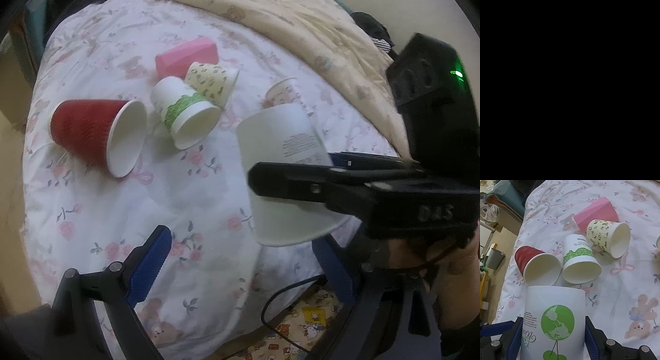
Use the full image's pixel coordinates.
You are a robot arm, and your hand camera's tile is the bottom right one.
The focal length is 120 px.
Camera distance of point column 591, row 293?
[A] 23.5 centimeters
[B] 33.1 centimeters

A

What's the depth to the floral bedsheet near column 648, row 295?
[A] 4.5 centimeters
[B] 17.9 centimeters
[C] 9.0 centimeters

B

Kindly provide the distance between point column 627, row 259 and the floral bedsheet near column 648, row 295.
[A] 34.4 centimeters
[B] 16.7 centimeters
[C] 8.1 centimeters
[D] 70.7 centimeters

C

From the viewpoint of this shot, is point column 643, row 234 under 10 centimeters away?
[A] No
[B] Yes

A

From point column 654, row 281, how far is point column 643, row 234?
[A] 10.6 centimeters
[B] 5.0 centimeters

A

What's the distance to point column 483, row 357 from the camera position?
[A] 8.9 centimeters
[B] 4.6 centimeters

B

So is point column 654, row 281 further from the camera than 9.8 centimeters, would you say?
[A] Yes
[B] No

A

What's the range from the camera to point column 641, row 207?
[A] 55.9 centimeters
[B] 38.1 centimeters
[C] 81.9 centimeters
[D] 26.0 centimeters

D

